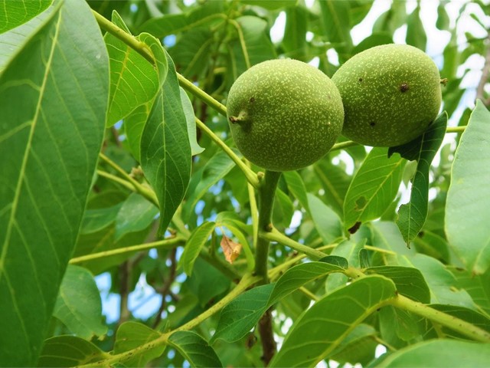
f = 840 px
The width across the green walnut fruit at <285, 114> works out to 5 cm.
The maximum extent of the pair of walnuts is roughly 9 cm.
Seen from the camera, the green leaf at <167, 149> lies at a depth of 31 cm.
